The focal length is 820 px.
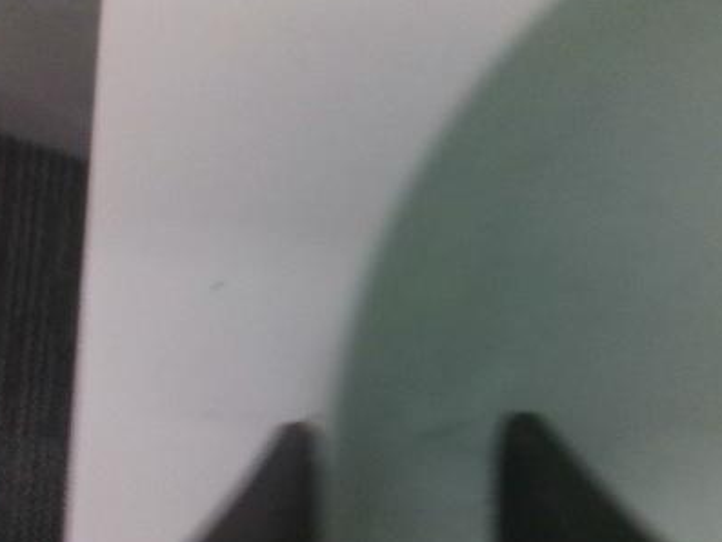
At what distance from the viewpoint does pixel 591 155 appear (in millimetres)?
129

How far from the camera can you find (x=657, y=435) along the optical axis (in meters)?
0.129

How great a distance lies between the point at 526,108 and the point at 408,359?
0.144 feet

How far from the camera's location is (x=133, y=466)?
13.5 cm

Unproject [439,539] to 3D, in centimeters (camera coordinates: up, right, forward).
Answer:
(-4.3, 1.2, 13.0)

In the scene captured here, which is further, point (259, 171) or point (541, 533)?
point (259, 171)

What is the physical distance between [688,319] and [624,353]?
0.037 feet

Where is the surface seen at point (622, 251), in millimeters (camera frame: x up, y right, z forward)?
(3, 41, 129)

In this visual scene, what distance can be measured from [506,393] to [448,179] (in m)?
0.035

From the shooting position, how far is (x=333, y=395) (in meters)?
0.133

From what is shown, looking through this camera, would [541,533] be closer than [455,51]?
Yes

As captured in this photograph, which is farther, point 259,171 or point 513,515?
point 259,171

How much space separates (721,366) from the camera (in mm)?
129

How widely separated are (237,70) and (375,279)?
4.1 centimetres

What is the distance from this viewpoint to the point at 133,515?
0.135 m

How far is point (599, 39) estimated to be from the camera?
0.129 metres

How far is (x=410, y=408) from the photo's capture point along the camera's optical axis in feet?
0.428

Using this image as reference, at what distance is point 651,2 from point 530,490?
0.080 meters

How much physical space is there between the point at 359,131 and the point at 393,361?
38 millimetres

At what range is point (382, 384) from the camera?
131 mm

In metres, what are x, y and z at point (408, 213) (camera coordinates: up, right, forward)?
(0.009, 0.007, 0.130)
